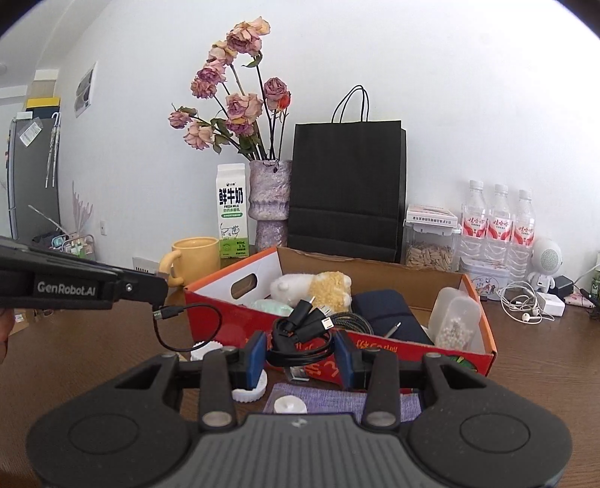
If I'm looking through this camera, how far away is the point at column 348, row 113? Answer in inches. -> ~23.7 in
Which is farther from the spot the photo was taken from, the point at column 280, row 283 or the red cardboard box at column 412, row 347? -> the point at column 280, row 283
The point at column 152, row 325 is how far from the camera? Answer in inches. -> ~14.1 in
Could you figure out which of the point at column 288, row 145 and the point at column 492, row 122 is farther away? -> the point at column 288, row 145
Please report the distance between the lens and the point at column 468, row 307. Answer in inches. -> ~9.9 in
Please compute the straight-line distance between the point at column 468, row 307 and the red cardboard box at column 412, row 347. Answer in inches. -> ~3.8 in
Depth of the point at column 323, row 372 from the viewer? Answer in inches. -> ~10.1 in
